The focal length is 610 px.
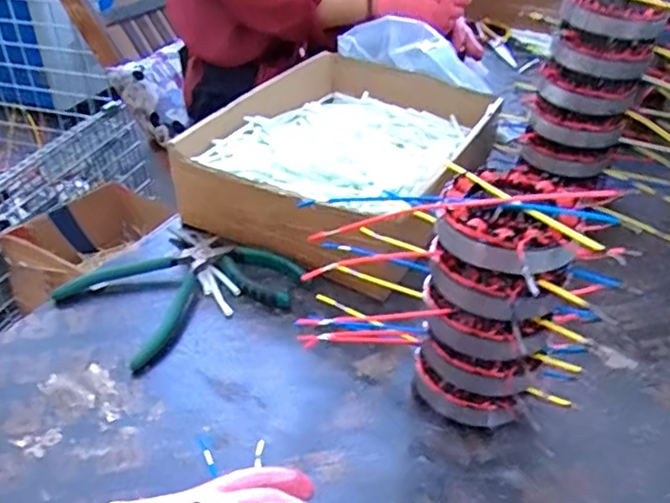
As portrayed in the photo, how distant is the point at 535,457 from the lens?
16.57 inches

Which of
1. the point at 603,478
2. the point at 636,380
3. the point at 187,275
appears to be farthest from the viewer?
the point at 187,275

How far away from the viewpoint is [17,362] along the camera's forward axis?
1.553 ft

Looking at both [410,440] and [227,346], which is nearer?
[410,440]

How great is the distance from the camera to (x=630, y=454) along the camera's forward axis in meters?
0.425

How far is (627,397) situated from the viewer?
1.545 feet

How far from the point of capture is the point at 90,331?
1.667 feet

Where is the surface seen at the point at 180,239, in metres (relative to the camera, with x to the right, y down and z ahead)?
(-0.153, -0.012, 0.604)

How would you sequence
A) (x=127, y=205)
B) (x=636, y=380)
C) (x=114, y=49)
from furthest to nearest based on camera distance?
1. (x=127, y=205)
2. (x=114, y=49)
3. (x=636, y=380)

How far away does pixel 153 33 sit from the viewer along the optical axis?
50.99 inches

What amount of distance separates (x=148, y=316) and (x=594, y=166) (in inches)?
17.26

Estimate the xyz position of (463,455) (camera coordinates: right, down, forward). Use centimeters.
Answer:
(8.9, 14.1, 42.3)

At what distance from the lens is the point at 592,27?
527 millimetres

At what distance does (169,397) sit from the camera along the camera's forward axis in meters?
0.453

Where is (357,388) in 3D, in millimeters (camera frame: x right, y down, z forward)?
(18, 105, 469)

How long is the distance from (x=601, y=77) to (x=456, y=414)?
12.92 inches

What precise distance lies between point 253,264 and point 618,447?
335 millimetres

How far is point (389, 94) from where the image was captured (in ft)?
2.726

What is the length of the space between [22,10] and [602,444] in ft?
4.551

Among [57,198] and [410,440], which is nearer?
[410,440]

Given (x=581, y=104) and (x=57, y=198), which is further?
(x=57, y=198)

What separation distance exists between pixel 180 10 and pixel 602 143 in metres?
0.780

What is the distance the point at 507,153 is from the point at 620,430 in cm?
31.2
